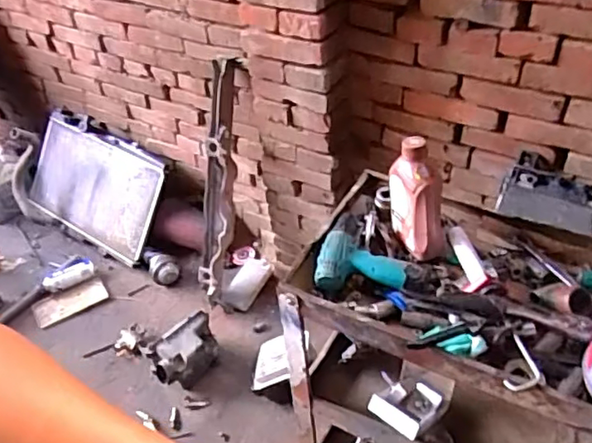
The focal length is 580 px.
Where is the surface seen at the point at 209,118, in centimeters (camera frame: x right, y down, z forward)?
(-28.4, -34.0, 192.7)

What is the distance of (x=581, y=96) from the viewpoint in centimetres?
121.6

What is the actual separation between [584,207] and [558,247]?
334 mm

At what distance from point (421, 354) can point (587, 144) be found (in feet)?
2.309

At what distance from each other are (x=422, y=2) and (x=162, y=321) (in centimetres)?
130.4

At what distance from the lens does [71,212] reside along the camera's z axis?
2328 mm

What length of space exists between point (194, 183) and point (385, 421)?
1.286m

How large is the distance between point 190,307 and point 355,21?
1110 mm

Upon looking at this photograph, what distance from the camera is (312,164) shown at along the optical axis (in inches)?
64.27

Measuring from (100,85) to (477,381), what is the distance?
1.775 meters

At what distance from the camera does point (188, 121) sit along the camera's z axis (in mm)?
2017

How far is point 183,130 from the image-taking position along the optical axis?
2.044 metres

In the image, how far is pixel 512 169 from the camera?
137.6 centimetres

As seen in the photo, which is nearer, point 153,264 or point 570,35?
point 570,35

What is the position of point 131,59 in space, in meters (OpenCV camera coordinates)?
(-0.551, -0.544, 1.960)

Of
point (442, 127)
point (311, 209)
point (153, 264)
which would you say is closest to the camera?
point (442, 127)

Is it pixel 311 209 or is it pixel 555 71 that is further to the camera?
pixel 311 209

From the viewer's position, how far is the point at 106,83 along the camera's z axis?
83.20 inches

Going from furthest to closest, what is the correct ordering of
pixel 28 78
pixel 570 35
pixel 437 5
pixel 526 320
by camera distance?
pixel 28 78, pixel 437 5, pixel 570 35, pixel 526 320

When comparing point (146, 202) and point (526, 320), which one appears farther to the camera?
point (146, 202)

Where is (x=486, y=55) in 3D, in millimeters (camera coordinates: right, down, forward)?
(422, -367, 1284)

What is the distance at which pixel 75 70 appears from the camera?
2.158m

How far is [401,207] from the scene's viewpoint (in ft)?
3.512
